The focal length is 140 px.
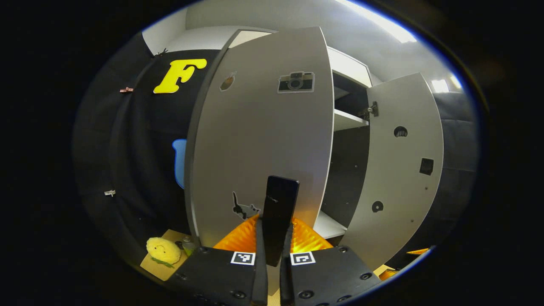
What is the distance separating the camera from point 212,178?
0.439ft

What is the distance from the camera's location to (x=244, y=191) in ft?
0.414

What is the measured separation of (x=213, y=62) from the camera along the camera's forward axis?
15.7cm

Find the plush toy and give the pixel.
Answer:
(163, 250)

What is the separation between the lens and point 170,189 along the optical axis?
15.4cm

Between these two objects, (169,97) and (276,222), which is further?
(169,97)

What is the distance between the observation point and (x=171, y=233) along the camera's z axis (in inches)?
5.98

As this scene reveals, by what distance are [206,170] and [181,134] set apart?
0.076 metres

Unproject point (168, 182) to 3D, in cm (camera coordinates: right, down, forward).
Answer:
(-14.9, 4.6, 15.3)

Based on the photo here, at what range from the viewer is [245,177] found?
0.413 ft

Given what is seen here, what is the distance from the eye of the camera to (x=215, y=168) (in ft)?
0.435

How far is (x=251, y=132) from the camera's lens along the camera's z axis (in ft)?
0.408

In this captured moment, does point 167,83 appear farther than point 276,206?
Yes

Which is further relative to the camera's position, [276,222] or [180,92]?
[180,92]

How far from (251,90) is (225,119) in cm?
4.3

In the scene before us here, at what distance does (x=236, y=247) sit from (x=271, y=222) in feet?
0.132

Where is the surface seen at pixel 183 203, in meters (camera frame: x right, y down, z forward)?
(-0.131, 0.083, 0.161)

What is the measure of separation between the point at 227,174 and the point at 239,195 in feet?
0.086
